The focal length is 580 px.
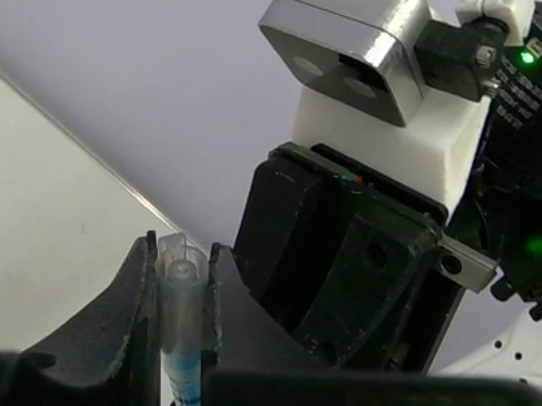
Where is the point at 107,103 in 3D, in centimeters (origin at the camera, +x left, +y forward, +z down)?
(24.2, 84.2, -14.8)

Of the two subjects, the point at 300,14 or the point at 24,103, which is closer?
the point at 300,14

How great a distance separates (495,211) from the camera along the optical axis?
251 millimetres

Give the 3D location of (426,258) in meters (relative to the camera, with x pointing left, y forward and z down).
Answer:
(-0.043, 0.169, 0.015)

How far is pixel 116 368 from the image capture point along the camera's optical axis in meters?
0.069

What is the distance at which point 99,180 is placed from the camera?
31.55 inches

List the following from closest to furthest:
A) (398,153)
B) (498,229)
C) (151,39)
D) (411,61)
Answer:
(411,61) → (398,153) → (498,229) → (151,39)

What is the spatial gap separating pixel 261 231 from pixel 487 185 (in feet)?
0.336

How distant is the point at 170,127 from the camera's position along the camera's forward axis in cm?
83.3

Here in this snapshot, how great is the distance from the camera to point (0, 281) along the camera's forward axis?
0.591 m

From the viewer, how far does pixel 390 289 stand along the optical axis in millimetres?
166

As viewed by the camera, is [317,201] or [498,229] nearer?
[317,201]

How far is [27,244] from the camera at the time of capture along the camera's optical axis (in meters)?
0.647

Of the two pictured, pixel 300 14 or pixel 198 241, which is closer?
pixel 300 14

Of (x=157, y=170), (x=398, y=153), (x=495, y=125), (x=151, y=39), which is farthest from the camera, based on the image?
(x=157, y=170)

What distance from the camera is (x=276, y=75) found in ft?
2.522

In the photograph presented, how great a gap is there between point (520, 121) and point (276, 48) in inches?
3.93

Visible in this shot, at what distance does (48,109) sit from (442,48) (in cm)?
82.2

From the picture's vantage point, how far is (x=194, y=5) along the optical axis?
756 millimetres

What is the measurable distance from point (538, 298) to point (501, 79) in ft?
0.396

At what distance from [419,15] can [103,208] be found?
67.8cm

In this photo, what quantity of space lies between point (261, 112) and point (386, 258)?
64.2cm

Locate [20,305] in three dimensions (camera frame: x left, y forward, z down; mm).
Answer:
(262, 589, 108)
